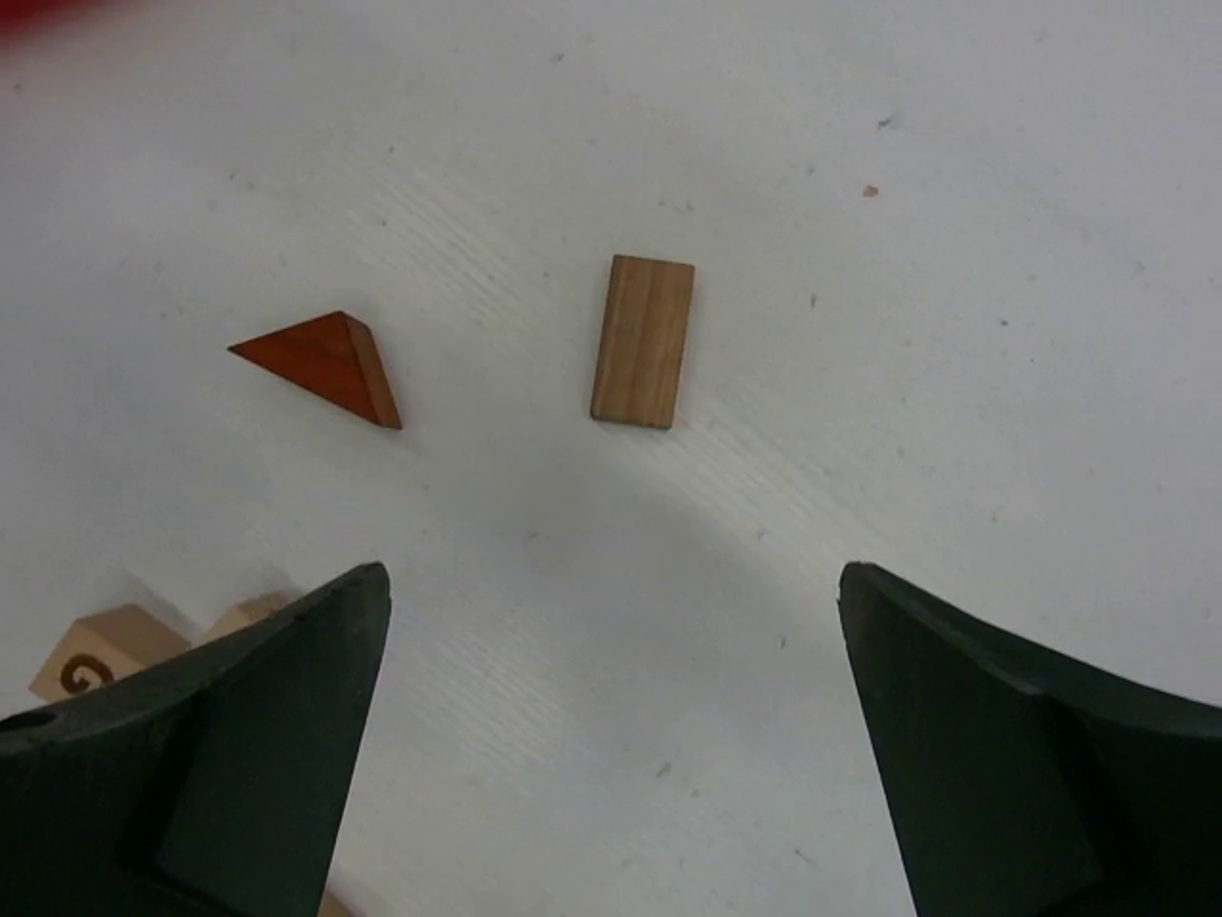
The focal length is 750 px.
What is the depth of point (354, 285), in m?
0.28
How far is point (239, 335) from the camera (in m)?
0.28
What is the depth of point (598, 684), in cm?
28.1
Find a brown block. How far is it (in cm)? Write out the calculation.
Pixel: (652, 291)
Opposite edges: (630, 422), (655, 260)
Size in the image = sqrt((655 - 630)**2 + (422 - 260)**2) = 164 px
True size ~ 5.8 cm
Depth = focal length * true size / size in the image = 750 * 5.8 / 164 = 26.5 cm
